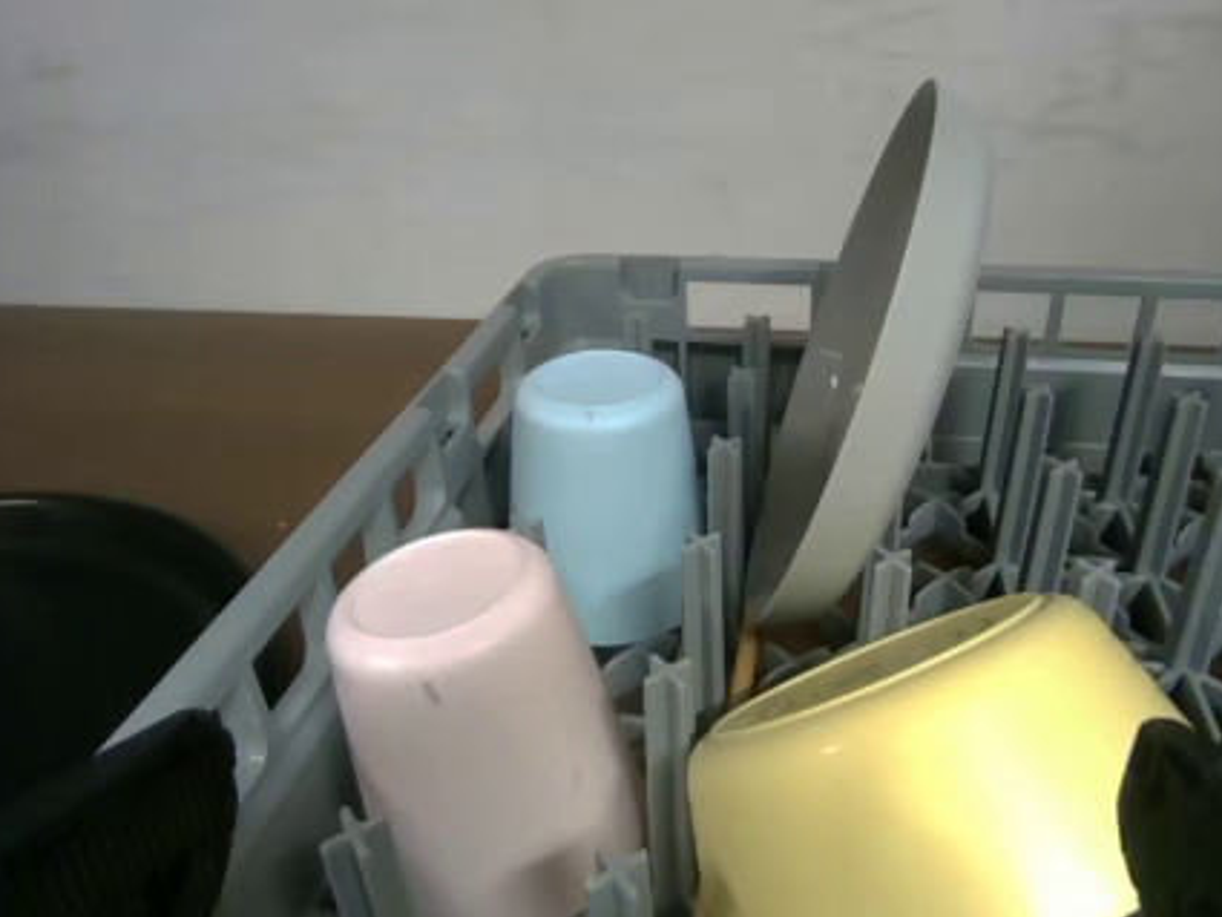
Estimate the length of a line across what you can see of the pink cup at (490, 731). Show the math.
Physical size ≈ 6.1 cm
Opposite edges: (361, 780), (601, 690)
Size in pixels = √((601 - 361)² + (780 - 690)²) = 256 px
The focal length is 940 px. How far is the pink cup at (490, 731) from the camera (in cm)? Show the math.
Depth = focal length × physical size / size in pixels = 940 × 6.1 / 256 = 22.4 cm
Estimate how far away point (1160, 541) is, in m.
0.36
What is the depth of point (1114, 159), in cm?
54.0
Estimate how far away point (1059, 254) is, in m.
0.57
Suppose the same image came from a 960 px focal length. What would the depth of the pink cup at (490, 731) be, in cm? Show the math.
Depth = focal length × physical size / size in pixels = 960 × 6.1 / 256 = 22.9 cm
